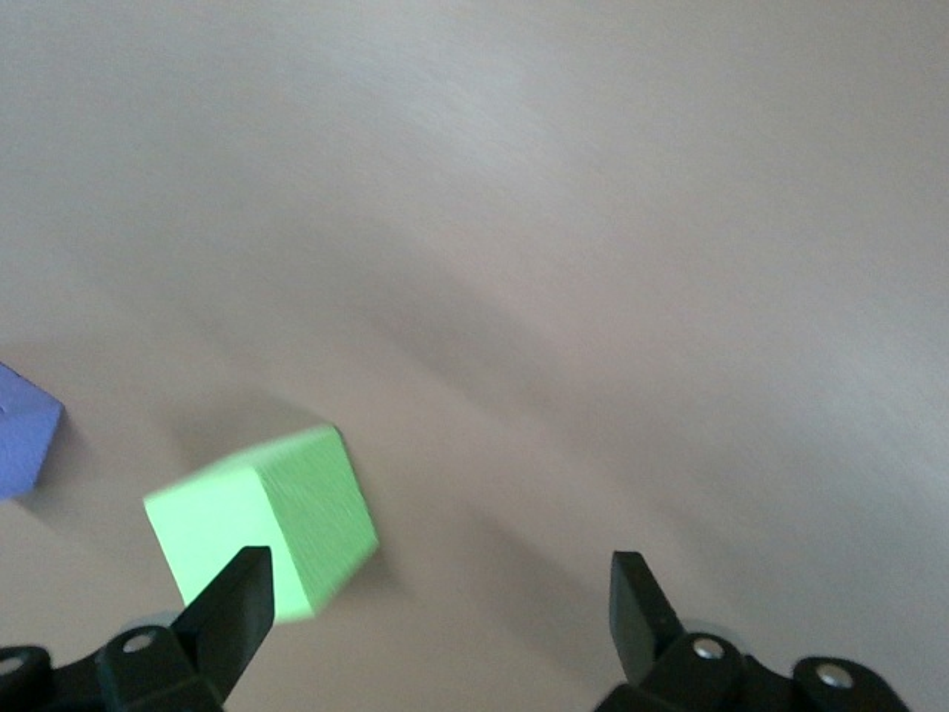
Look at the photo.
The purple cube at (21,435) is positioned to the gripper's left.
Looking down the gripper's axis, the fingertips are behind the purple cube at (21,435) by 12.4 centimeters.
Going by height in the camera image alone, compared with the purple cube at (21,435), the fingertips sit lower.
